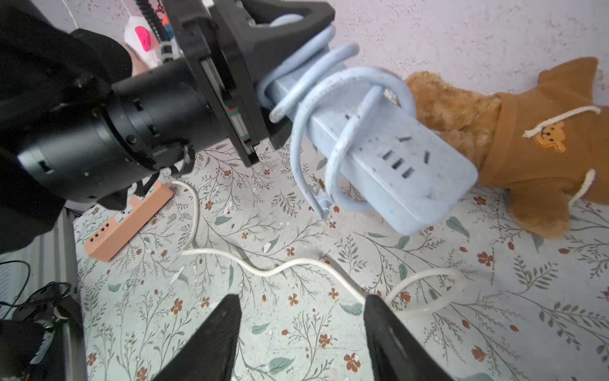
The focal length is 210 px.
### The light blue power strip located at [396, 158] closer than 5.4 in to the fingertips?
yep

### How far in the gripper's pointing direction does the orange power strip located at [127, 221] lie beyond the fingertips?
~10.5 in

### What's the horizontal offset of the orange power strip located at [127, 221] from the tool tip in this view?
left: 13.1 in

